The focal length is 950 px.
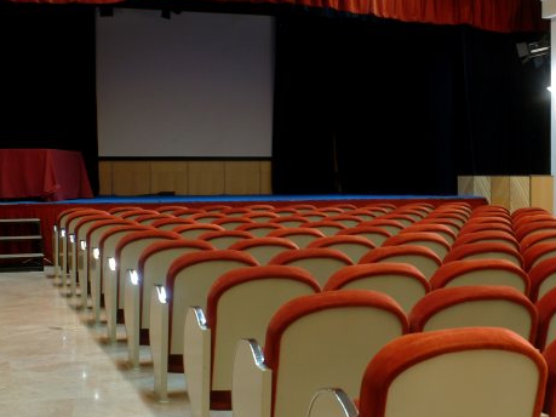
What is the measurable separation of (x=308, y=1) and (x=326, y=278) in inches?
448

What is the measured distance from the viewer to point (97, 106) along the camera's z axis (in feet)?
61.0

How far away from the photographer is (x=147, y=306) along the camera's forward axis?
18.2 ft

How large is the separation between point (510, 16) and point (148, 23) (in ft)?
23.0

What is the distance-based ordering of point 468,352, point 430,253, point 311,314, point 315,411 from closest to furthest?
point 468,352 → point 315,411 → point 311,314 → point 430,253

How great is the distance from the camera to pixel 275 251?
561 cm

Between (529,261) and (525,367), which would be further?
(529,261)

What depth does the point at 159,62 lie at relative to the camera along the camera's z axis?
18.8m

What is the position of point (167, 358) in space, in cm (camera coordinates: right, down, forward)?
(-54, 73, 472)

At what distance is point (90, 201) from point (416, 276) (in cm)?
1058

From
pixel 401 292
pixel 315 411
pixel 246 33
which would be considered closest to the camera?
pixel 315 411

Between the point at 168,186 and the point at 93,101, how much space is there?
220 centimetres

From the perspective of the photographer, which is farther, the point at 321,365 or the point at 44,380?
the point at 44,380

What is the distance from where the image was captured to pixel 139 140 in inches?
742

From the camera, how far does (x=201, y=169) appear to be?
19.3 meters

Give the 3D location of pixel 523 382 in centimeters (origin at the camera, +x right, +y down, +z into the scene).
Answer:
(60, 42, 227)

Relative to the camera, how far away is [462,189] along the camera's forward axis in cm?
1799

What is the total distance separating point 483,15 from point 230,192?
6246mm

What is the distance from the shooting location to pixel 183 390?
5110 mm

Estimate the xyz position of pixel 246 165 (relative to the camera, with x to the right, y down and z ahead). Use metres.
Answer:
(-0.64, -0.88, 19.63)

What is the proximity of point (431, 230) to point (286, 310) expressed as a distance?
3.87 meters

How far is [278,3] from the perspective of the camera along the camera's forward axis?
15.5m

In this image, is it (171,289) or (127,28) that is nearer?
(171,289)
